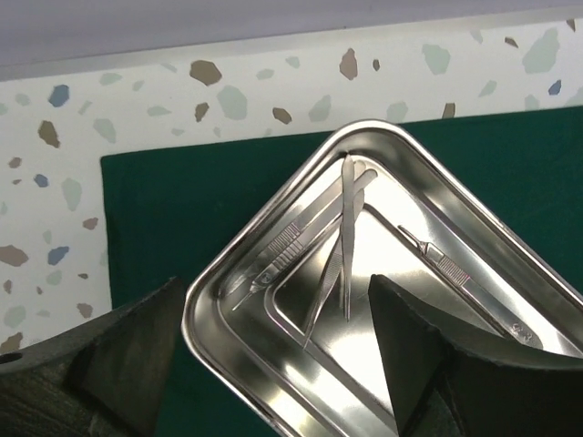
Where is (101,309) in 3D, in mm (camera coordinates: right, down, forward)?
(-126, 56, 226)

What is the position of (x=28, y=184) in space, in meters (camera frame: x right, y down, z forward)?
(-0.175, -0.024, 0.228)

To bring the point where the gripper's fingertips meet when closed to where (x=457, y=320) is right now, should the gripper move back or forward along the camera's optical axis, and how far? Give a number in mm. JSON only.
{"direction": "back", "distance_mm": 53}

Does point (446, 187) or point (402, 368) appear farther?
point (446, 187)

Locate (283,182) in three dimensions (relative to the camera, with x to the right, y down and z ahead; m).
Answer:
(-0.009, -0.025, 0.227)

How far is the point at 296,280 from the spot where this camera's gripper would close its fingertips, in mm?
79

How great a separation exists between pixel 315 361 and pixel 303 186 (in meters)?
0.111

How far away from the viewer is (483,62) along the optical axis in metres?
0.234

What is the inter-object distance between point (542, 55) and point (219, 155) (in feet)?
0.734

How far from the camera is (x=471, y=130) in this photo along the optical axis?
0.755 feet

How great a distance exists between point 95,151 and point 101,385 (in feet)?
0.629

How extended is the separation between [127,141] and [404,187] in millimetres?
181

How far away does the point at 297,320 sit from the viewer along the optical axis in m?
0.225

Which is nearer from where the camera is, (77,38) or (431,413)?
(431,413)

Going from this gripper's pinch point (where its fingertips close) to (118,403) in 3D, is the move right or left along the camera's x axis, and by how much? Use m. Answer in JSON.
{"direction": "left", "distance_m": 0.036}

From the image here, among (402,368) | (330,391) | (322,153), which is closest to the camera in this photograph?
(402,368)

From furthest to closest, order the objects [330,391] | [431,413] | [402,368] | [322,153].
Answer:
[330,391] → [322,153] → [402,368] → [431,413]

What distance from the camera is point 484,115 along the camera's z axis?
23.2 centimetres

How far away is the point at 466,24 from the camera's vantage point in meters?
0.235

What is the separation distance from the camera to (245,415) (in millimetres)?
222

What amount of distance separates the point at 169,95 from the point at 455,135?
0.616ft

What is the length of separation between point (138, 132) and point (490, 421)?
9.29 inches

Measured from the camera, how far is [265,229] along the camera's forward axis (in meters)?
0.223

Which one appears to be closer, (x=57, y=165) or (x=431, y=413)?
(x=431, y=413)

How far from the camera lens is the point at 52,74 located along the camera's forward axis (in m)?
0.231

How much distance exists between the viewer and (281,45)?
23.3 centimetres

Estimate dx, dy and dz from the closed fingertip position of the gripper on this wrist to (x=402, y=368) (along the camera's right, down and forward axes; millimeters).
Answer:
(39, 19, -45)
